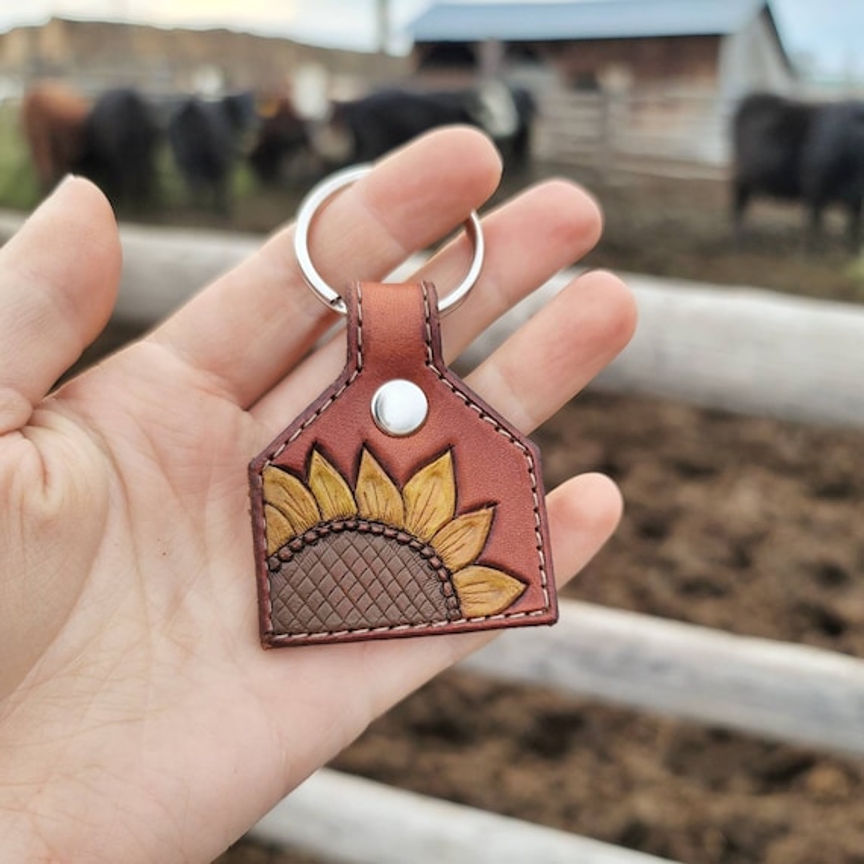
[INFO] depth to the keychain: 23.8 centimeters.
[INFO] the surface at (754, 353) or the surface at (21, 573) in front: The surface at (21, 573).
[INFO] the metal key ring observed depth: 25.0 centimeters.
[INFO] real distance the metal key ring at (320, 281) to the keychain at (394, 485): 3.8 centimeters.
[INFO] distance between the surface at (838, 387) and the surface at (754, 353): 1.9 centimeters.
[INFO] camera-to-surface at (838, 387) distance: 29.3 centimeters.
